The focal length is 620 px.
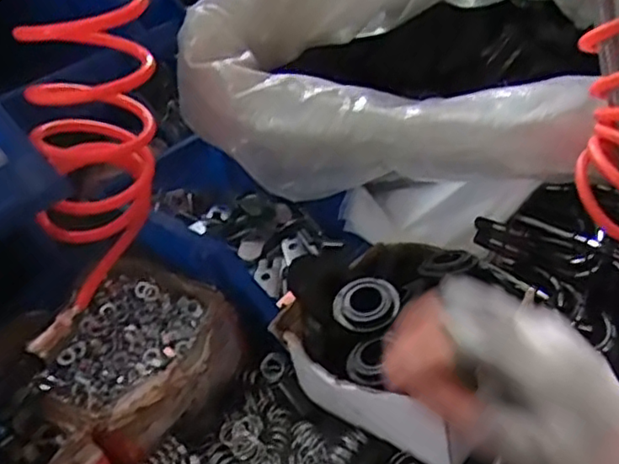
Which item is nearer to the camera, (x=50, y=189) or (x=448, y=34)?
(x=50, y=189)

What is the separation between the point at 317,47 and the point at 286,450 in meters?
0.383

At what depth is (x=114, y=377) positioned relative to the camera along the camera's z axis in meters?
0.490

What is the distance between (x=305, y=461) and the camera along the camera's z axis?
1.408 feet

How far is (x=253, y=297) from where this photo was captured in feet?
1.628

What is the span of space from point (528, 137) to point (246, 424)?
11.98 inches

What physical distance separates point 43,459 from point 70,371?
97 millimetres

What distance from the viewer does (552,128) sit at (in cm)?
46.5

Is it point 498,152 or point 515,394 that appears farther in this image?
point 498,152

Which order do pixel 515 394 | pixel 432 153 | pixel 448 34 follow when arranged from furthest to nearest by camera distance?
1. pixel 448 34
2. pixel 432 153
3. pixel 515 394

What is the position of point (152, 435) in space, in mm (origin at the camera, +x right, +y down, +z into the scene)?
(-109, 144, 450)

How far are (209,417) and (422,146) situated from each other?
256 millimetres

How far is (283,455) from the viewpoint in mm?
440

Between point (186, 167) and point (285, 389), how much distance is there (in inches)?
12.53

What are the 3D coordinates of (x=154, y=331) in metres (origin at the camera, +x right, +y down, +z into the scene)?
(-0.124, 0.082, 0.525)

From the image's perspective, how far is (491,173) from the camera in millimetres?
472

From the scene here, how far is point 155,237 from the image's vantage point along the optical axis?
1.763ft

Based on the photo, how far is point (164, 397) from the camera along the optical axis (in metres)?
0.436

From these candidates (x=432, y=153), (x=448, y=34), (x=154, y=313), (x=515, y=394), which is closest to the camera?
(x=515, y=394)

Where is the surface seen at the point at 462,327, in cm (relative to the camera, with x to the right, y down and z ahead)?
(7.0, 4.4, 27.7)

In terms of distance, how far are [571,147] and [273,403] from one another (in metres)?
0.304

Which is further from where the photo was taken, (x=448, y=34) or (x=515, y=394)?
(x=448, y=34)

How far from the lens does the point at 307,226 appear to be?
2.000 feet
